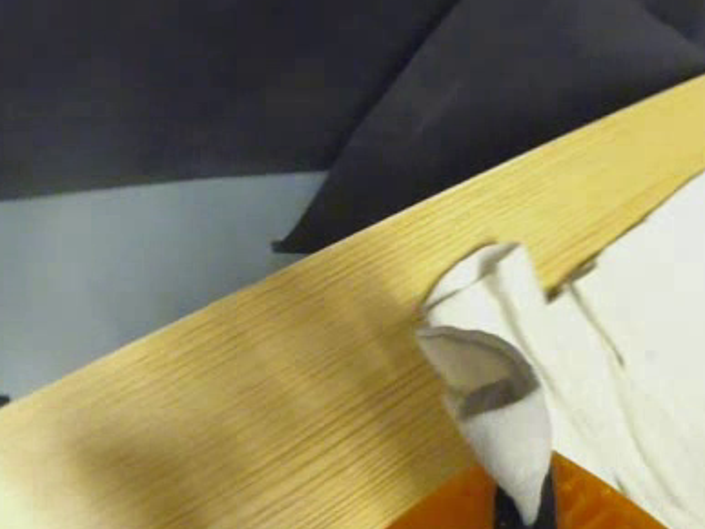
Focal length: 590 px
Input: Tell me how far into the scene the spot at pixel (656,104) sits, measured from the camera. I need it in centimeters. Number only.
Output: 39.5
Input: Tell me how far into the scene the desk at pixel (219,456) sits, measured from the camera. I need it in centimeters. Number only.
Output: 22.3
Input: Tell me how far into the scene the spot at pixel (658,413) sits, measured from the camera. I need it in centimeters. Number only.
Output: 31.1
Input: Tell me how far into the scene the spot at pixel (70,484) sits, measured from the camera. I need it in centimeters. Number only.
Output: 19.9
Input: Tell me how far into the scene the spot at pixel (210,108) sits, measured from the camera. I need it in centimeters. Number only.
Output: 71.5
